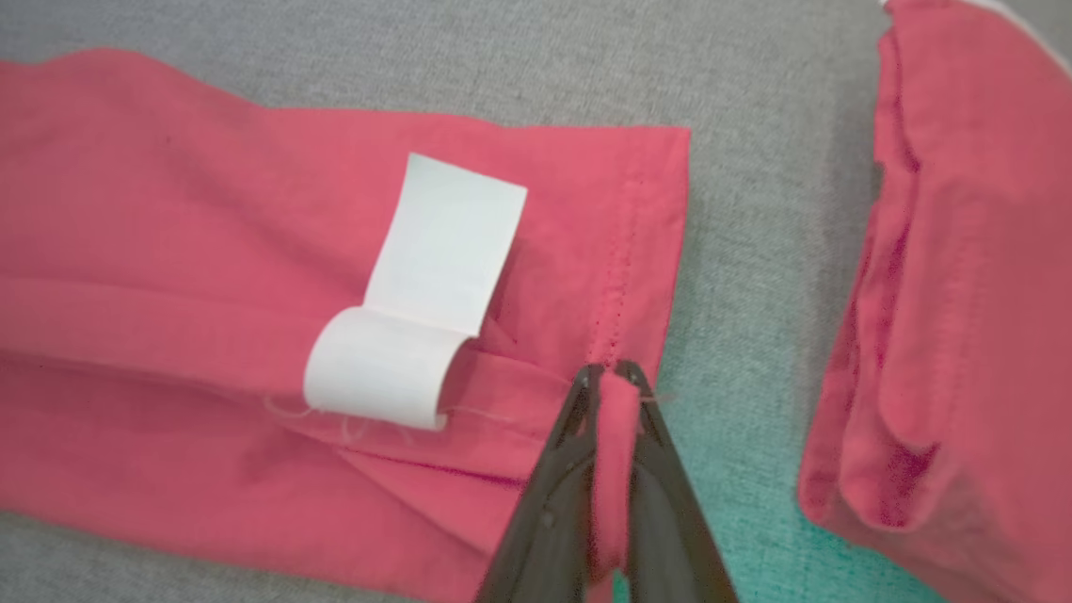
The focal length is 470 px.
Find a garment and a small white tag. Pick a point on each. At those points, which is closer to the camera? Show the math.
Garment: pixel (199, 203), depth ≈ 12.0 cm
Small white tag: pixel (387, 344), depth ≈ 9.0 cm
Depths: 9.0 < 12.0
Answer: small white tag
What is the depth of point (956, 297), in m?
0.092
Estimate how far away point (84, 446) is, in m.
0.109
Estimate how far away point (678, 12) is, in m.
0.160
